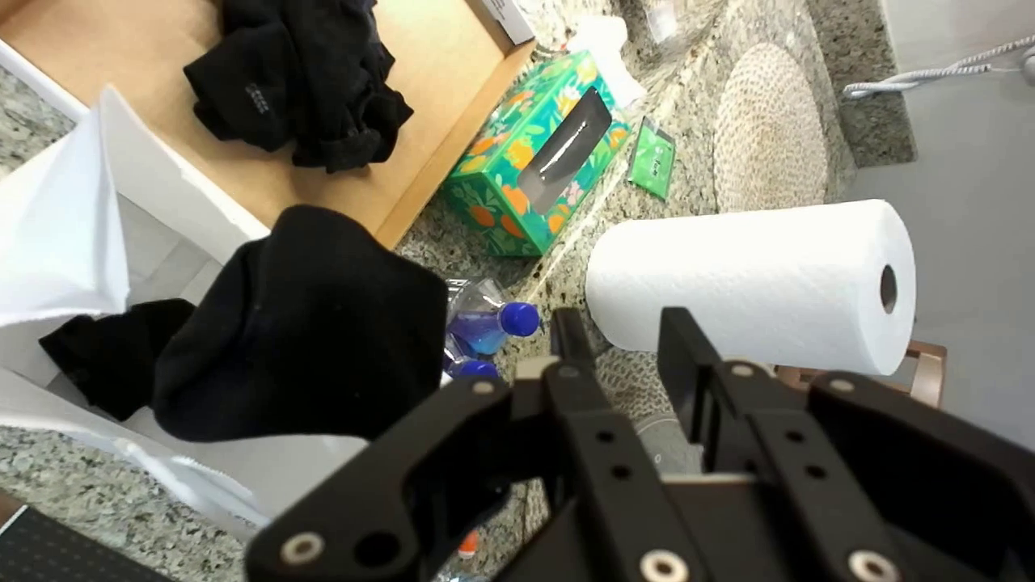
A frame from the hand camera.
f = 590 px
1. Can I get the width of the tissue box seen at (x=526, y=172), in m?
0.140 m
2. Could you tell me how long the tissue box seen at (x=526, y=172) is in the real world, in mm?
234 mm
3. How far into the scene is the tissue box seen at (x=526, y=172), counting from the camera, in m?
0.630 m
